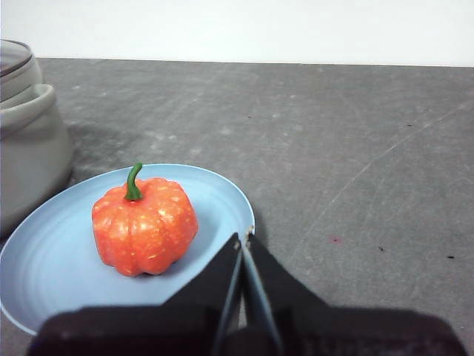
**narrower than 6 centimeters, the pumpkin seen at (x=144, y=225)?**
no

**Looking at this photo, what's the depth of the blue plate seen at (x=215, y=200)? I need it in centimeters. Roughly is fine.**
~33 centimeters

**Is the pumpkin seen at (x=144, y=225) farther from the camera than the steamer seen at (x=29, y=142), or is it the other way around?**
the steamer

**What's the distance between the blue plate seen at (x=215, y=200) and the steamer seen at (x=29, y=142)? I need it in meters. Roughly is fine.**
~0.17 meters

